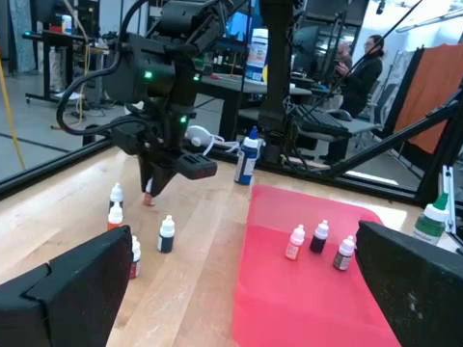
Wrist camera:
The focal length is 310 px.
left-right and up-down from the gripper axis to the white cap located at (166, 231):
67 mm left, then 136 mm down
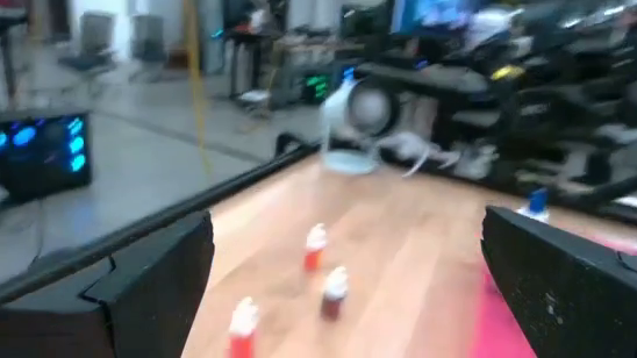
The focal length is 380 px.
left-right and up-down from the gripper axis to the white cap located at (243, 323):
62 mm left, then 169 mm down
